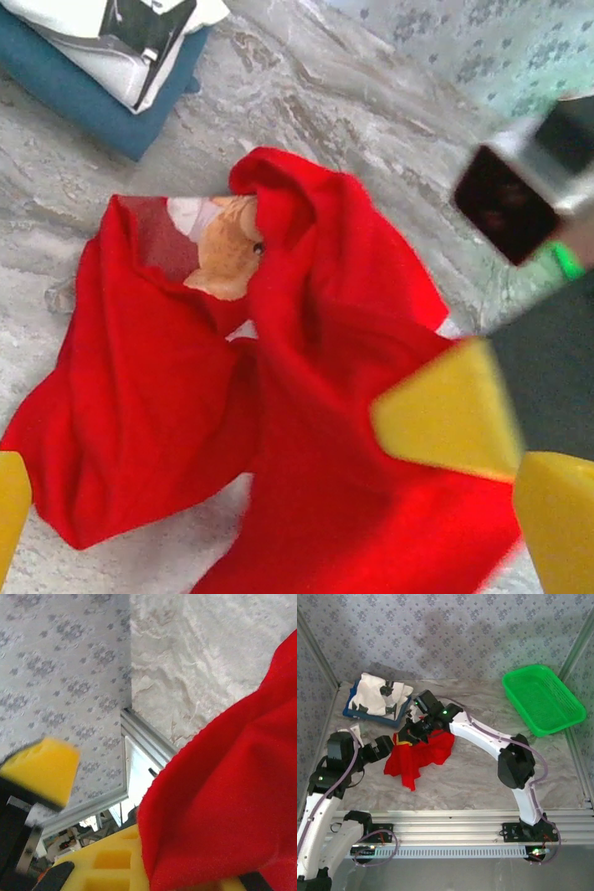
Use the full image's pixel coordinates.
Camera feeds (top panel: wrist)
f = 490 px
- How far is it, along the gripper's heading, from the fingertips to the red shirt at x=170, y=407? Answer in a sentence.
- Projected onto the approach axis, the distance from the fingertips to the red shirt at x=170, y=407 comes to 0.161 meters.
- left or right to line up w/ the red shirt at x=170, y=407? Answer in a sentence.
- The red shirt at x=170, y=407 is positioned to the gripper's left.
